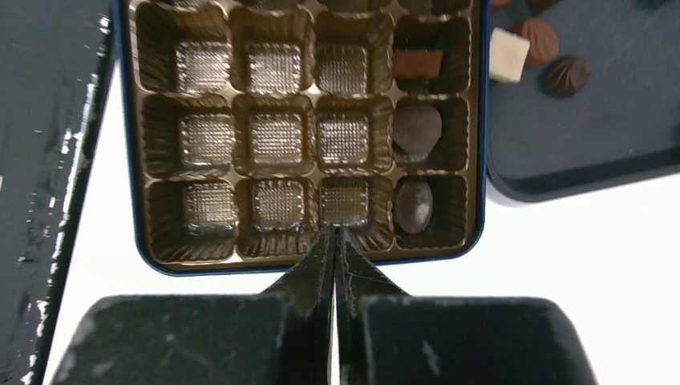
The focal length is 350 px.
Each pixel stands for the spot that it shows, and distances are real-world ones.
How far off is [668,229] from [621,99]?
0.113m

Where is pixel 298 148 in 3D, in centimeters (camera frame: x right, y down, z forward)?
(-2.6, -2.9, 22.5)

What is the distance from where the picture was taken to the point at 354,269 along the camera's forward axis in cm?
9.4

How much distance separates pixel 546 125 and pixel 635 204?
10.1cm

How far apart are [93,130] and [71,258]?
8.2 cm

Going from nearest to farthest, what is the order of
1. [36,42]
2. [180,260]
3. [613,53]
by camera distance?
[180,260]
[36,42]
[613,53]

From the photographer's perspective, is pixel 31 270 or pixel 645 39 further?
pixel 645 39

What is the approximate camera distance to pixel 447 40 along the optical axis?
201 millimetres

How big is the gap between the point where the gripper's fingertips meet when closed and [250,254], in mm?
58

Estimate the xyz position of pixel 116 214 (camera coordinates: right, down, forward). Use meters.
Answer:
(-0.140, 0.013, 0.218)

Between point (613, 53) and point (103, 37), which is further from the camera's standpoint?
point (613, 53)

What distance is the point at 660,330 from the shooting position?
11.22 inches

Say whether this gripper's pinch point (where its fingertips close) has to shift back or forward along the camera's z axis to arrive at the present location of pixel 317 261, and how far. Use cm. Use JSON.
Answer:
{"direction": "back", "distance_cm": 4.8}

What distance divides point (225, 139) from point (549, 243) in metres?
0.247

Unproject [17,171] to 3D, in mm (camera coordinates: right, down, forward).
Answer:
(-192, -13, 206)

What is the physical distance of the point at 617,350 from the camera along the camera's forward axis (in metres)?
0.282

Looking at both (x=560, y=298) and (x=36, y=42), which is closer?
(x=36, y=42)

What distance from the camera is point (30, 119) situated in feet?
0.668

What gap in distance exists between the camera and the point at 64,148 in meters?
0.209

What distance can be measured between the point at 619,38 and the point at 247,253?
300mm

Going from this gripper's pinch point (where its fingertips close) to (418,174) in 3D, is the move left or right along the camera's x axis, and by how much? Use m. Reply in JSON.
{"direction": "right", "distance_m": 0.047}

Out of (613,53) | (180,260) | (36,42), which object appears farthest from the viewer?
(613,53)

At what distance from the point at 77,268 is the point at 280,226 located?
130 millimetres

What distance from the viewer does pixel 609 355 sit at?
281 millimetres

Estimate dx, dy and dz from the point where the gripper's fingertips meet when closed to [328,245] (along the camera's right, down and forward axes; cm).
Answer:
(-0.2, 0.0, -3.3)

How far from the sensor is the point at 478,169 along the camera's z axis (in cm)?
19.0

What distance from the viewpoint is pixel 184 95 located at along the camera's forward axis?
6.97 inches
